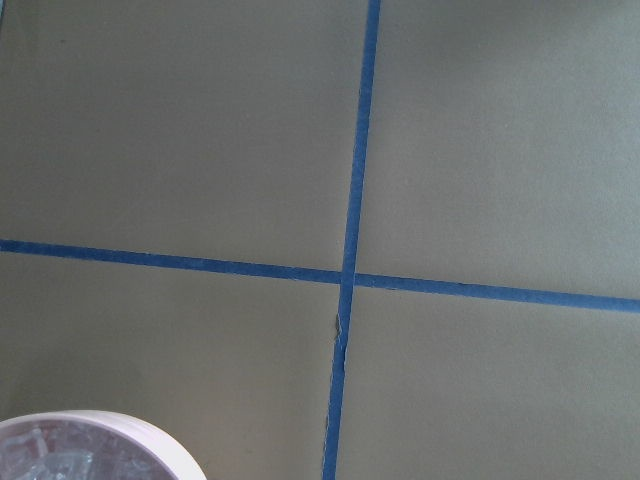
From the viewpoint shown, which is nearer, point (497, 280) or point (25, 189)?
point (497, 280)

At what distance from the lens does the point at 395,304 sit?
0.361m

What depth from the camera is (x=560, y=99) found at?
36.8cm

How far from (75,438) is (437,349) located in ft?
0.849

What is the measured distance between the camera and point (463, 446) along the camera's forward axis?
0.349 m

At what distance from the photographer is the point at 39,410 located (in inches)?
14.48

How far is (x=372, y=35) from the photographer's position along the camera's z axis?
0.382m

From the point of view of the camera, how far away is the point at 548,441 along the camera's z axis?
13.65 inches

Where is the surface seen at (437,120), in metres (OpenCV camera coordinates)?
(0.094, -0.095, 0.372)

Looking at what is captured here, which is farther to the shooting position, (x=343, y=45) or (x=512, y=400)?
(x=343, y=45)

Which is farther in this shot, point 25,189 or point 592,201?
point 25,189

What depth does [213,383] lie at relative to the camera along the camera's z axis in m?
0.363

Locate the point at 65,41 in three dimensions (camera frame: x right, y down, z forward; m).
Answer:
(-0.220, -0.170, 0.396)

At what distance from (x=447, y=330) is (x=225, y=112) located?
0.820 ft

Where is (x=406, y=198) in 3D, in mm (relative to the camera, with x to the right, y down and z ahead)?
(68, -32, 368)

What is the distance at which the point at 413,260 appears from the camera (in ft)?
1.191

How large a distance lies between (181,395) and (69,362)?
0.313ft

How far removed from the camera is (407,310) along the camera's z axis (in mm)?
360

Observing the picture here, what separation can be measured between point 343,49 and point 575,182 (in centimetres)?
21.4

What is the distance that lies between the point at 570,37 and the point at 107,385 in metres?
0.464

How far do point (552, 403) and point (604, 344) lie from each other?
0.060 meters
